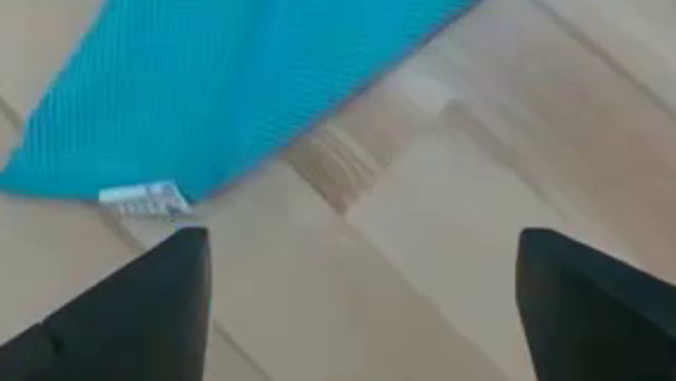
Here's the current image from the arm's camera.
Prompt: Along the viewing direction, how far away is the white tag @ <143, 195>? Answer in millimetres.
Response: The range from the camera to the white tag @ <143, 195> is 202 millimetres.

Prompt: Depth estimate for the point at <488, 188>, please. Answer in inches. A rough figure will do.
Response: The point at <488, 188> has a depth from the camera of 8 inches.

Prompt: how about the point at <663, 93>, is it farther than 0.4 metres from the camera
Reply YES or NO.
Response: NO

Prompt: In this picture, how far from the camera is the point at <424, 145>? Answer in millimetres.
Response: From the viewpoint of this photo, the point at <424, 145> is 206 millimetres away.

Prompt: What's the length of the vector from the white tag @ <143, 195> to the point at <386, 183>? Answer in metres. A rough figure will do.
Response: From the white tag @ <143, 195> to the point at <386, 183> it is 0.06 metres.

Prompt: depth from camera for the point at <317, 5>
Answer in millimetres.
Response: The camera sees the point at <317, 5> at a depth of 201 millimetres.

